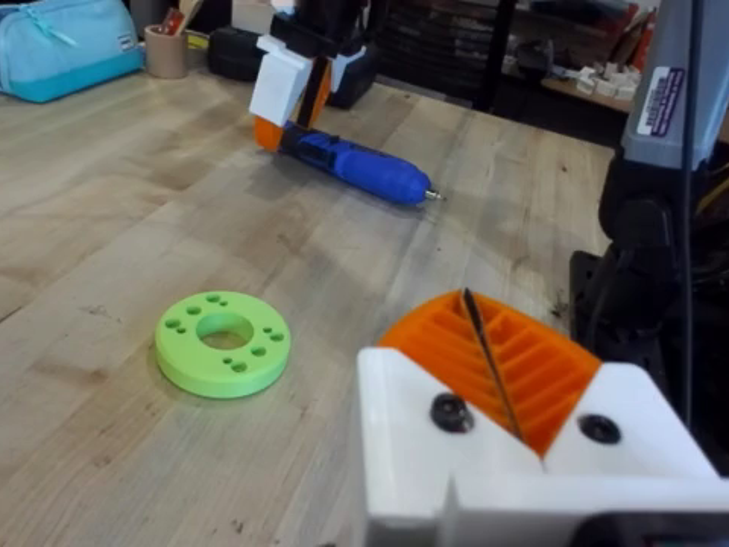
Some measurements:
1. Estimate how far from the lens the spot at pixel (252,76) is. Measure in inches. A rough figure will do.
31 inches
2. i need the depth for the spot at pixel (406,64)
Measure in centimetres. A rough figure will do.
164 centimetres
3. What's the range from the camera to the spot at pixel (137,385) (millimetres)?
333 millimetres
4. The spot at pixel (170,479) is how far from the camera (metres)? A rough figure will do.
0.29 metres
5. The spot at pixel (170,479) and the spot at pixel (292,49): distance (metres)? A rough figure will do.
0.37 metres
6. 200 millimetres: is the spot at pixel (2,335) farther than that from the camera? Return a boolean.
True
